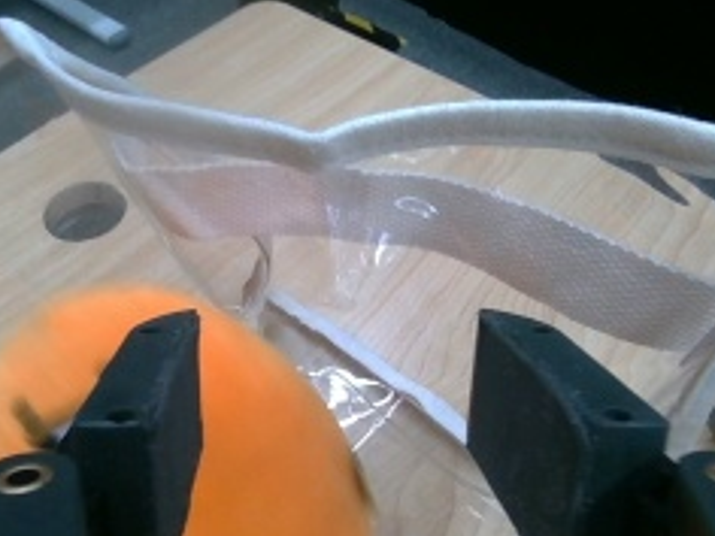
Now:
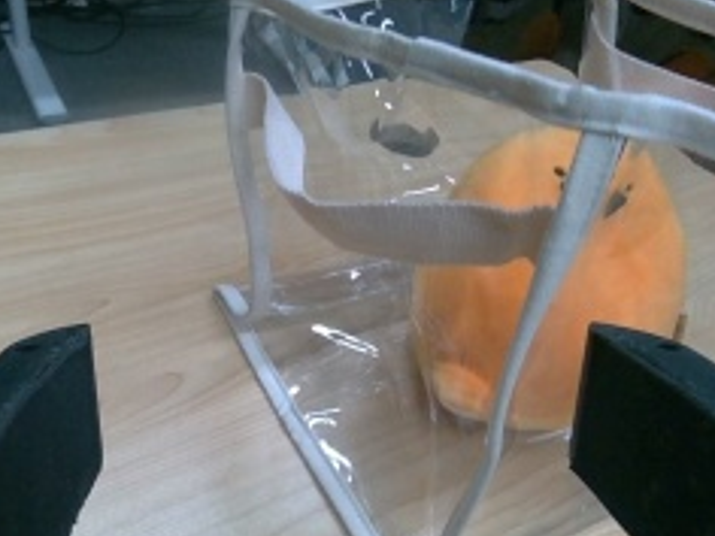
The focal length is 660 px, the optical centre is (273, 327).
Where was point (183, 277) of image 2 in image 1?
out of view
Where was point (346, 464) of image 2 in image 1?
out of view
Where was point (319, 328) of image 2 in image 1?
out of view
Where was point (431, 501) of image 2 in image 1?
out of view
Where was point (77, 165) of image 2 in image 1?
out of view
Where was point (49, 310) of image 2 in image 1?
out of view
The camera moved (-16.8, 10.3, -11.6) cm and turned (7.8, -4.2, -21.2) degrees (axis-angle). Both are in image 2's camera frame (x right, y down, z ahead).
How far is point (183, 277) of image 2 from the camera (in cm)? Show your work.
Same point in image 1: out of view, so can't triangulate
Depth by eye ≈ 38.8 cm
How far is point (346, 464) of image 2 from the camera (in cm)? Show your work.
Same point in image 1: out of view, so can't triangulate
Depth by eye ≈ 32.0 cm
